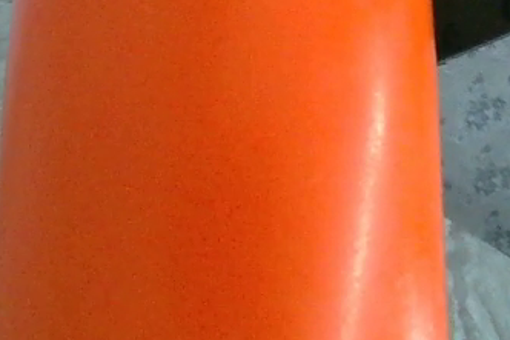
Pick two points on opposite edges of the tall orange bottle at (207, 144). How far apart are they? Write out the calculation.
Physical size ≈ 4.7 cm
Edges: (0, 144), (438, 144)
Size in the image = 438 - 0 = 438 px
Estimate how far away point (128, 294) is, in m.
0.053
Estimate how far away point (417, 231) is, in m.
0.060
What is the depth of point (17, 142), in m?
0.062
